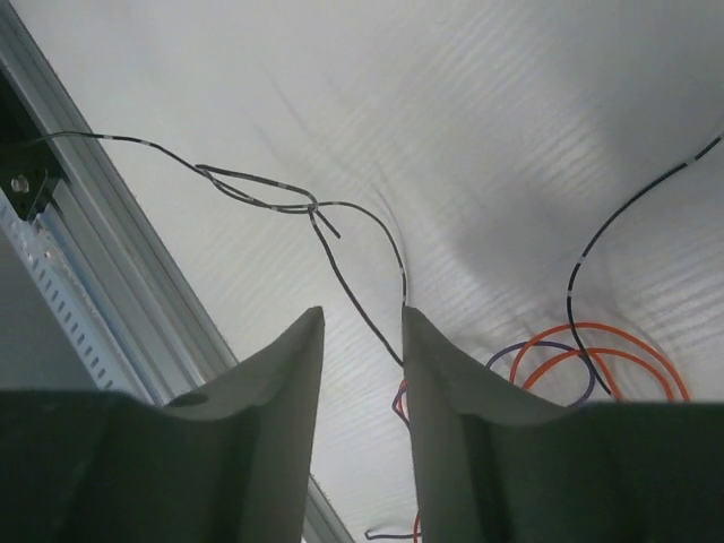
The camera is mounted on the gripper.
Query: Depth check: which is nearer the camera, the spot at 460,206 or the spot at 212,220?
Result: spot at 460,206
Query: Depth check: which is nearer the camera, the spot at 26,235 or the spot at 437,231?
Result: spot at 437,231
Query: Depth check: which is nearer the camera, the spot at 242,380 or the spot at 34,283?
Result: spot at 242,380
